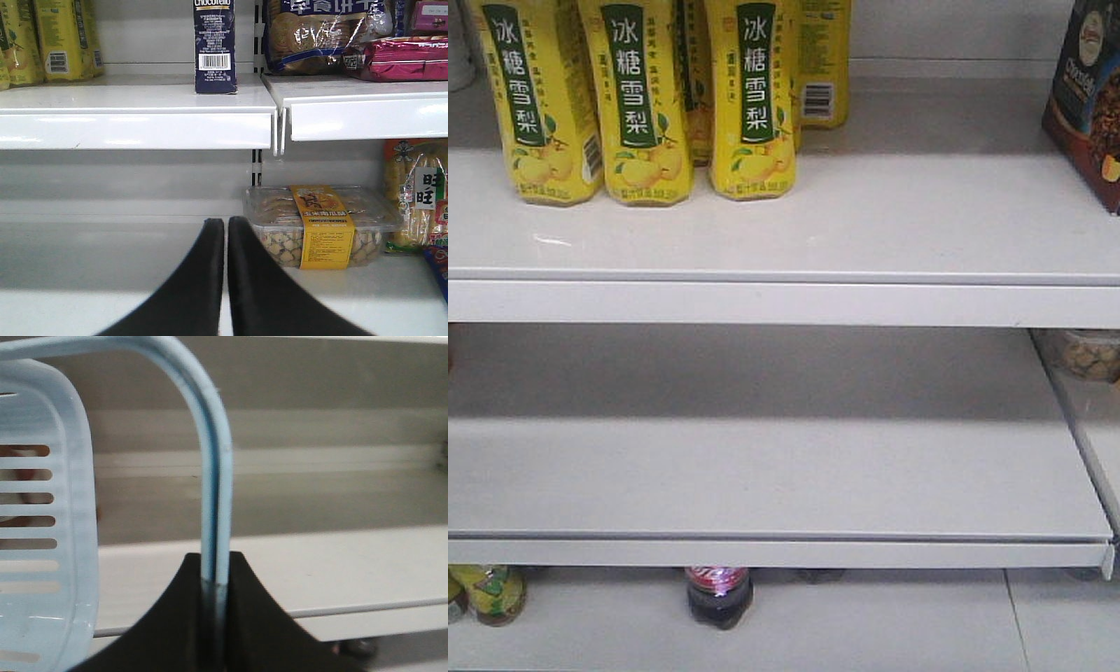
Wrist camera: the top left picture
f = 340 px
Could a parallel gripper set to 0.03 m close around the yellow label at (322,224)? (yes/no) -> No
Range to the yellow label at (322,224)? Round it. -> Roughly 51 cm
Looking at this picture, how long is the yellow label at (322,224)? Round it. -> Roughly 15 cm
